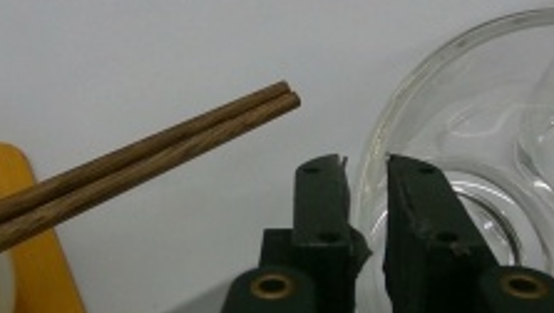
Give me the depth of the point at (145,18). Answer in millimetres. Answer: around 271 millimetres
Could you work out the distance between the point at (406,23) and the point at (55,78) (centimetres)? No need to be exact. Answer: around 17 centimetres
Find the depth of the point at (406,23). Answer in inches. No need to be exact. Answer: around 11 inches
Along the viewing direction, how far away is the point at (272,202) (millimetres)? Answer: around 214 millimetres
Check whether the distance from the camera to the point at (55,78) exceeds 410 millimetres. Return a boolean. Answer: false
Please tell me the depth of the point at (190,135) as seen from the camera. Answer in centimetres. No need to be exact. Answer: around 14 centimetres
